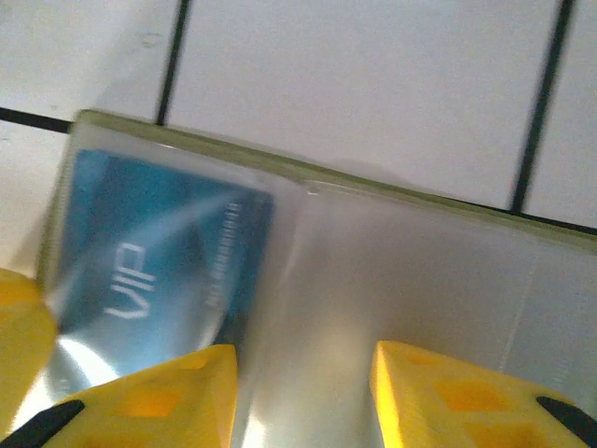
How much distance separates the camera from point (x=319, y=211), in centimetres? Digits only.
9.5
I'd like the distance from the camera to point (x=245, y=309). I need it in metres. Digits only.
0.096
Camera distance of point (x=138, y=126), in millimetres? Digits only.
107
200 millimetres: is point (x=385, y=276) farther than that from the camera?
no
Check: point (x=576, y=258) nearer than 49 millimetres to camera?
no
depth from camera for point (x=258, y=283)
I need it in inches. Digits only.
3.8
